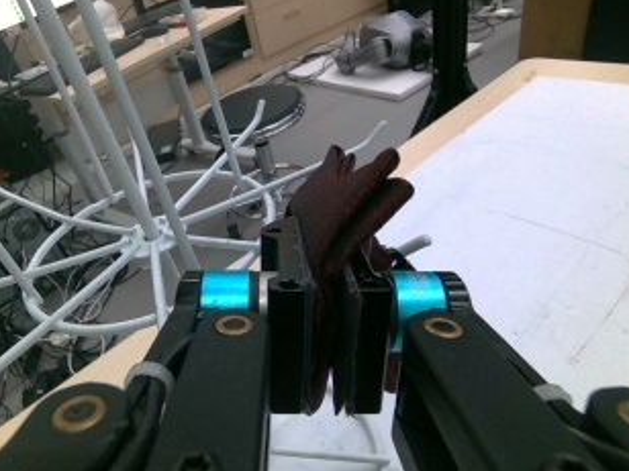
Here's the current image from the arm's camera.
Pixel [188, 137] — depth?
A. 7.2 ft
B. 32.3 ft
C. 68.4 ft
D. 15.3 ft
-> A. 7.2 ft
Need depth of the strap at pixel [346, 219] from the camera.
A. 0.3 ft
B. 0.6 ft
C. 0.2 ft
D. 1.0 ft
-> A. 0.3 ft
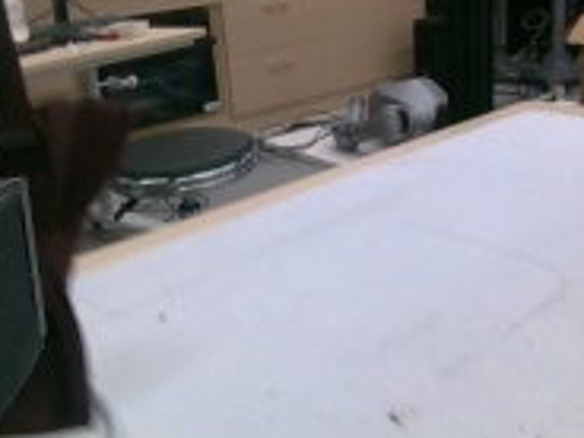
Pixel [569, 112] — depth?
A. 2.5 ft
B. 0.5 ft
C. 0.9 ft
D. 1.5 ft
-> A. 2.5 ft
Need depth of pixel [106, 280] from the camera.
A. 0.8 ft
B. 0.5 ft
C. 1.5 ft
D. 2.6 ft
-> C. 1.5 ft
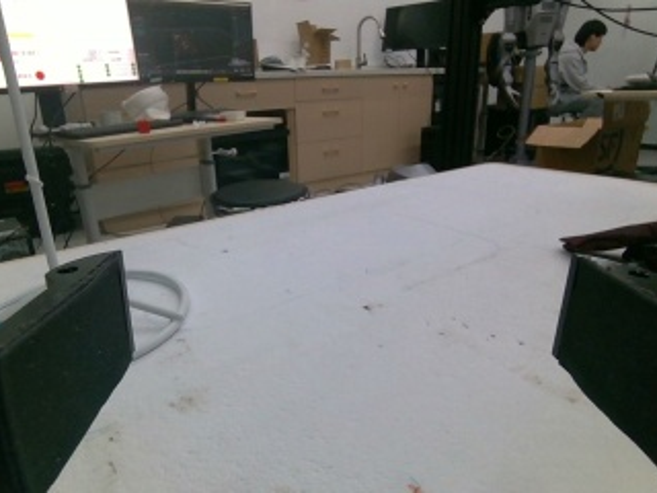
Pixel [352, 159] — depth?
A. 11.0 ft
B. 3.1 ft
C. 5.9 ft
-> A. 11.0 ft
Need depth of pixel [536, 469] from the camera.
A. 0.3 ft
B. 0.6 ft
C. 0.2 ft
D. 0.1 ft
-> B. 0.6 ft
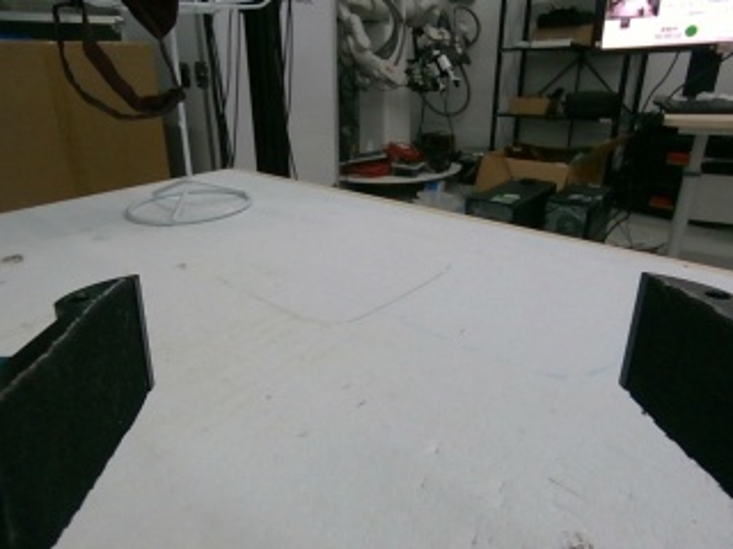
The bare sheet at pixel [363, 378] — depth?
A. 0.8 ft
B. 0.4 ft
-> A. 0.8 ft
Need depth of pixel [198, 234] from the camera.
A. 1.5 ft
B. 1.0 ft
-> A. 1.5 ft
